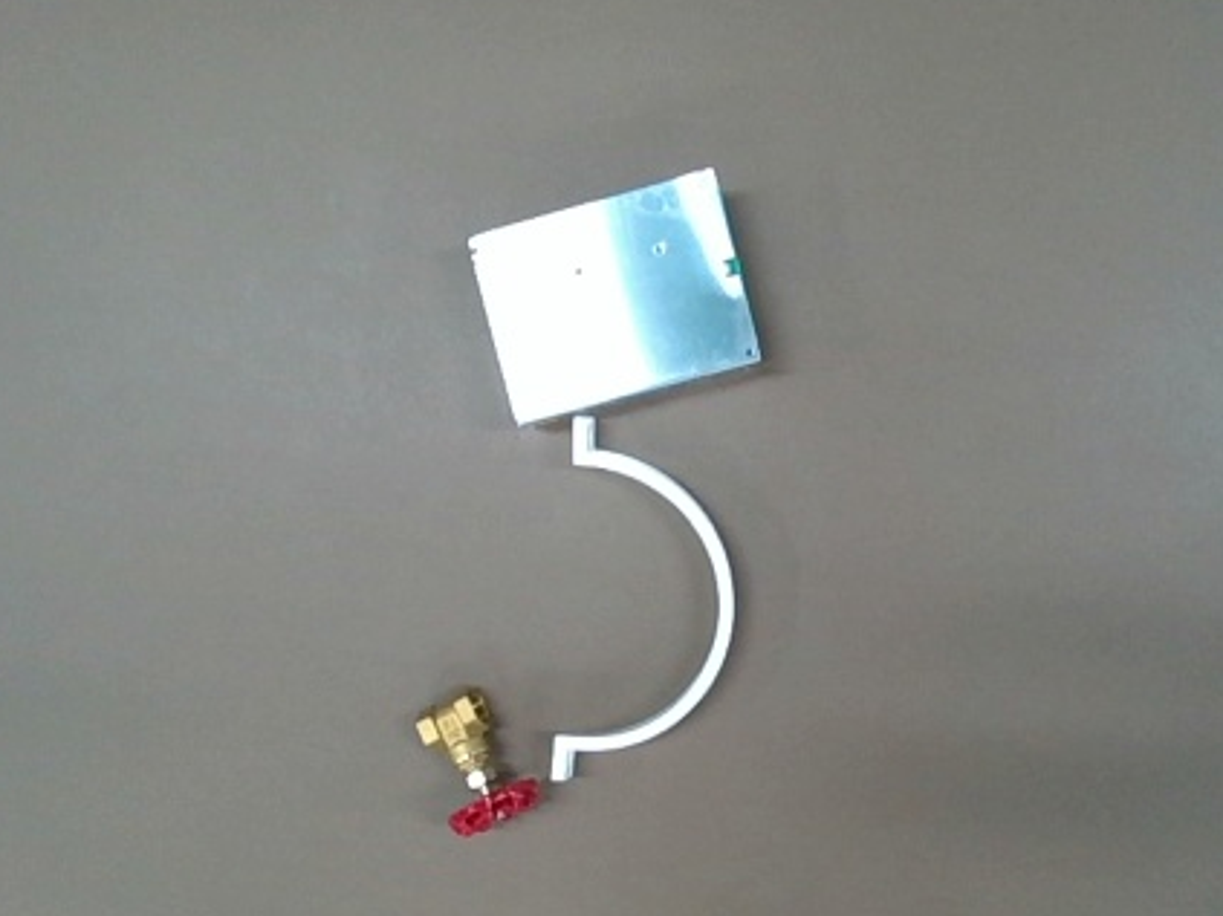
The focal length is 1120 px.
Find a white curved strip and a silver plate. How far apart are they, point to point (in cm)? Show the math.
White curved strip: pixel (588, 455), depth ~ 59.3 cm
Silver plate: pixel (614, 299), depth ~ 56.8 cm
Difference across the image ~ 7.8 cm
Depth difference = 59.3 - 56.8 = 2.5 cm
Straight-line distance = sqrt(difference across the image**2 + depth difference**2) = sqrt(7.8**2 + 2.5**2) = 8.2 cm
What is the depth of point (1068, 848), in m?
0.614
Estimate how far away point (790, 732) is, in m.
0.620
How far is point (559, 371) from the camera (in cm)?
57.5
